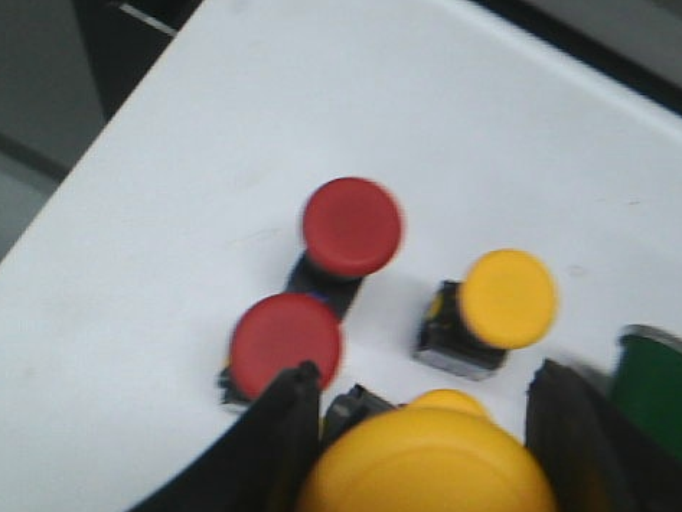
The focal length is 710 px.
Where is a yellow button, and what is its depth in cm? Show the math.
Pixel: (509, 300)
Edges: (459, 299), (557, 299)
Span in the image = 557 - 459 = 98 px
Real span ≈ 3.7 cm
Distance from the camera = focal length × real span / span in the image = 710 × 3.7 / 98 = 26.8 cm
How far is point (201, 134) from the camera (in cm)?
33.1
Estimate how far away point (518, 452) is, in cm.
10.5
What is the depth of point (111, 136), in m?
0.32
